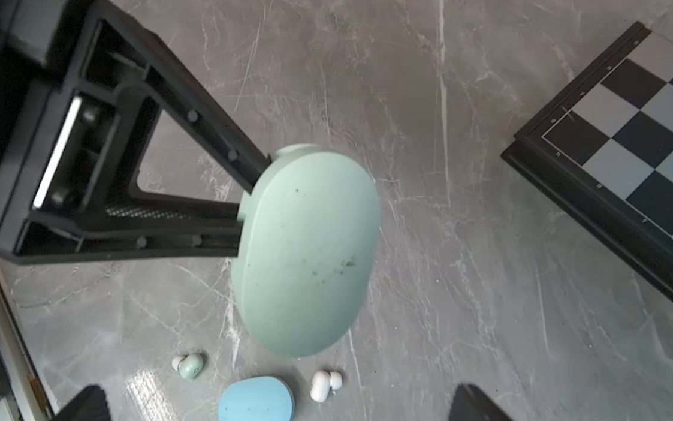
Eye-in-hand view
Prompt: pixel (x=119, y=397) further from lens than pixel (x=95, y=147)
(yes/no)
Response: Yes.

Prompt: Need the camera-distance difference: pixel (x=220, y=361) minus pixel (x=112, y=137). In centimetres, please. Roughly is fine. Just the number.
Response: 26

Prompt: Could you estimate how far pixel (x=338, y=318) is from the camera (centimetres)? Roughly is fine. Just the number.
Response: 13

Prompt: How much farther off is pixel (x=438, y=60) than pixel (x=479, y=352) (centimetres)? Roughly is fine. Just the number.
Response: 9

